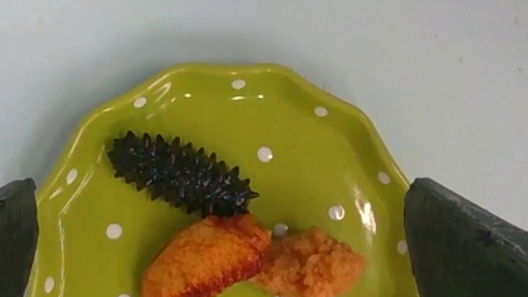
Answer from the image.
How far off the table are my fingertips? 7.1 inches
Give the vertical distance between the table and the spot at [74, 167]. 0.7 inches
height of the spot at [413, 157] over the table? 0.0 inches
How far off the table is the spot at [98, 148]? 0.6 inches
